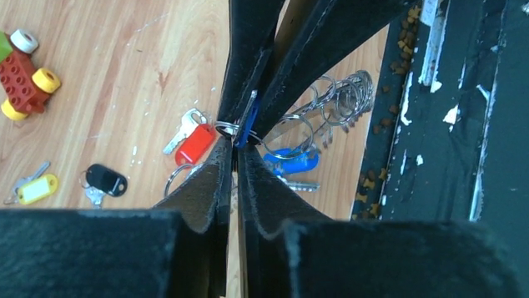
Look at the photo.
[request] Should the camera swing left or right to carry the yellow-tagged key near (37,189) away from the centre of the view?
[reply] right
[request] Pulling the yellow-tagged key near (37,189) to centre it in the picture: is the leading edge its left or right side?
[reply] right
